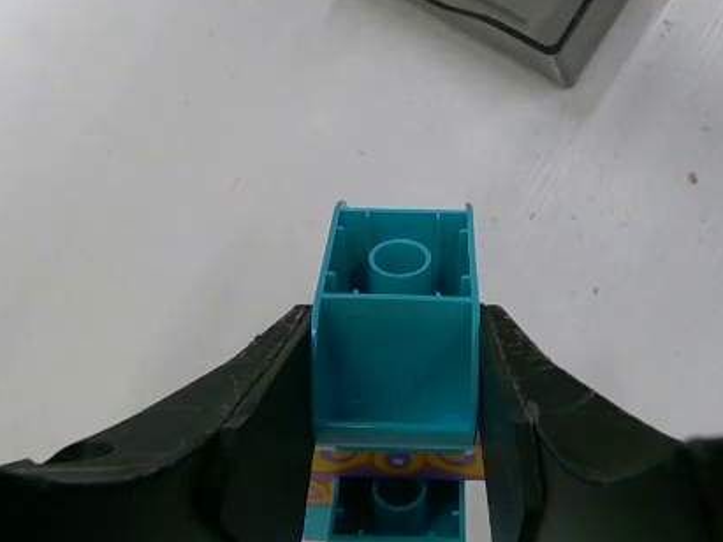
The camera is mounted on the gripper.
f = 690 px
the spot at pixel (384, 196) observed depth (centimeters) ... 37
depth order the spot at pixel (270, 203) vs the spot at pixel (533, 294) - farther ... spot at pixel (270, 203)
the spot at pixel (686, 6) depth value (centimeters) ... 32
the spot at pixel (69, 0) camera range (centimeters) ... 48
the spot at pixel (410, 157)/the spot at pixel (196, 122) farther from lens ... spot at pixel (196, 122)
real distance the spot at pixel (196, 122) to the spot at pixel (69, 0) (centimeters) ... 14
